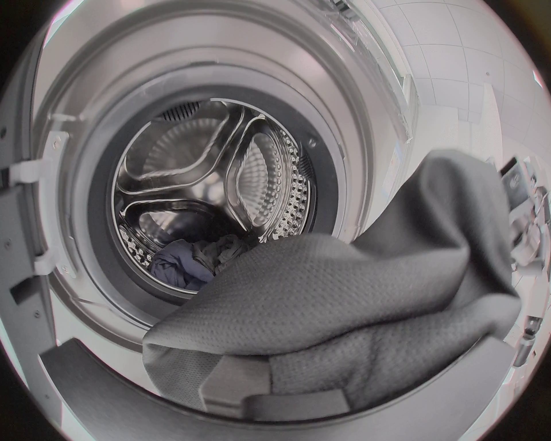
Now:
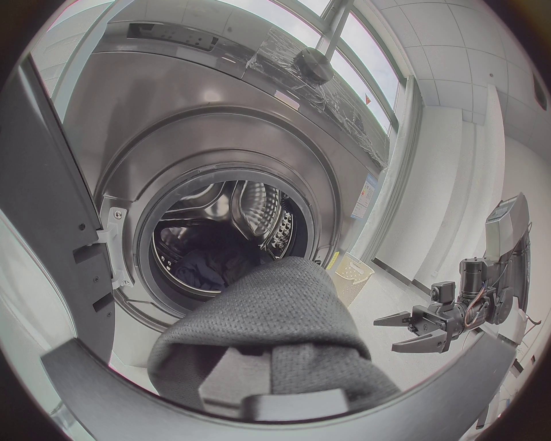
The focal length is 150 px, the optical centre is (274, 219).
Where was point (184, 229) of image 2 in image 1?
[169, 215]
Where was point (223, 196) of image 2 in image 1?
[216, 174]
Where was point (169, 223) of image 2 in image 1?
[150, 206]
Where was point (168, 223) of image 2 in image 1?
[148, 206]
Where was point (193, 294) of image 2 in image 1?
[172, 297]
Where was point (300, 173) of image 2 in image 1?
[332, 109]
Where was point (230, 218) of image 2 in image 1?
[224, 201]
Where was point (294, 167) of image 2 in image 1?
[325, 98]
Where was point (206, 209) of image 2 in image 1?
[195, 188]
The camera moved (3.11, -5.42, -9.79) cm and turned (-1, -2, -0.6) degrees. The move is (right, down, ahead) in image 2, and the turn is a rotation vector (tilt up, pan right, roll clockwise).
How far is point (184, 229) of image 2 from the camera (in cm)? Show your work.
Match in image 1: (169, 215)
Lens distortion: too large to triangulate
Depth ≈ 44.8 cm
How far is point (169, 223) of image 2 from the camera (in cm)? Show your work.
Match in image 1: (150, 206)
Lens distortion: too large to triangulate
Depth ≈ 41.5 cm
